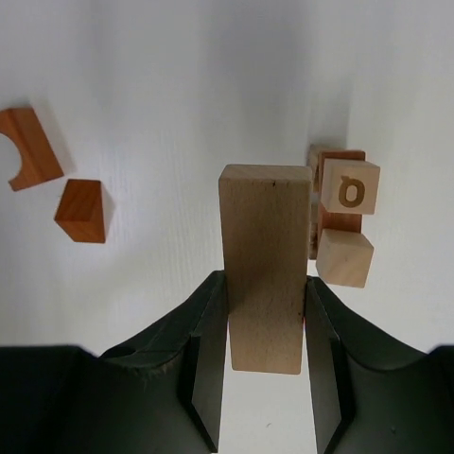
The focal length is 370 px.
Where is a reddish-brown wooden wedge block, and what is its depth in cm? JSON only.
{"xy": [81, 211], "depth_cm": 31.0}
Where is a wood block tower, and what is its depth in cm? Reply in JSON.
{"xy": [340, 209], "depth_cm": 22.9}
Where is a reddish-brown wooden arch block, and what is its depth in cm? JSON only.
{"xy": [19, 146], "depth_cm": 28.6}
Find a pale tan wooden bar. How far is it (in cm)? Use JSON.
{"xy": [265, 246], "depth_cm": 12.7}
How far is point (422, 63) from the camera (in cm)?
29.9
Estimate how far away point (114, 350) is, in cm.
7.5
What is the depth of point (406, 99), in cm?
30.7
